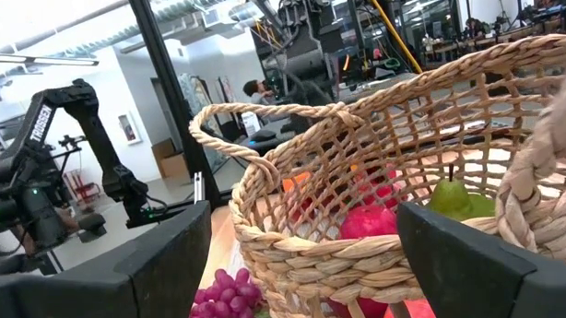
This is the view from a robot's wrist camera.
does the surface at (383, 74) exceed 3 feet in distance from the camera yep
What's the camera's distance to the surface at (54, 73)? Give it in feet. approx. 15.8 feet
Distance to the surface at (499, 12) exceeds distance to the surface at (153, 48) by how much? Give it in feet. approx. 13.3 feet
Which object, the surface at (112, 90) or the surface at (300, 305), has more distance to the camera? the surface at (112, 90)
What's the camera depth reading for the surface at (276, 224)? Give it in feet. approx. 1.0 feet
